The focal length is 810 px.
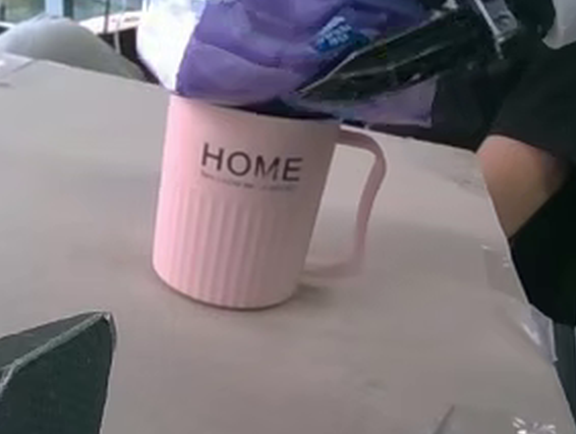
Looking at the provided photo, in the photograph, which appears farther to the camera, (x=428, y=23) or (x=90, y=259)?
(x=90, y=259)

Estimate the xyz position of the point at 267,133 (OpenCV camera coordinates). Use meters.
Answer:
(-0.008, -0.035, 0.344)

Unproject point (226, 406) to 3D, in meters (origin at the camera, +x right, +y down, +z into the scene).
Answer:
(-0.023, 0.073, 0.307)

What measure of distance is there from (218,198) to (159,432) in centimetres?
11.3

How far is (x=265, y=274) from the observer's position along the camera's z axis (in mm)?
374

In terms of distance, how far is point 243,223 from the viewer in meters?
0.360

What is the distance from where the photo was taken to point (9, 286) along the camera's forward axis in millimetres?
362

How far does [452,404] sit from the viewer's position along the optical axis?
0.334 metres

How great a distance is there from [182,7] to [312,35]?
0.056 meters

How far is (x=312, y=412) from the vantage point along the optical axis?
31.2 centimetres

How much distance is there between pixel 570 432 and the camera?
1.086 ft

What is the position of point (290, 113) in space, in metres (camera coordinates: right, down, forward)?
(0.001, -0.044, 0.347)

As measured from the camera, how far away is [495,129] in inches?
34.72

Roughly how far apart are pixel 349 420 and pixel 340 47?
0.150m

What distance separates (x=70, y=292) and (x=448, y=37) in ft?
0.650

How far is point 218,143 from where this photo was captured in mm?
348

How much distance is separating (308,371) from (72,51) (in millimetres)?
675

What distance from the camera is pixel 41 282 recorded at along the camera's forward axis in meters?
0.368

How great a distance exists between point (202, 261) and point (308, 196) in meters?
0.057

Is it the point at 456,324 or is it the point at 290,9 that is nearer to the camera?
the point at 290,9
